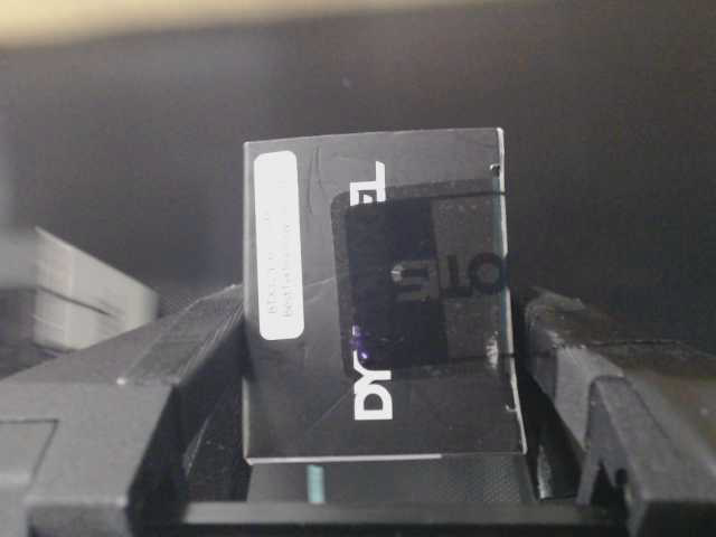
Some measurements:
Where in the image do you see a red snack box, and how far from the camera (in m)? no red snack box in this image
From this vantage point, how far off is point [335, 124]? 0.226 metres
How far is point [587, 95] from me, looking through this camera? 0.217 metres
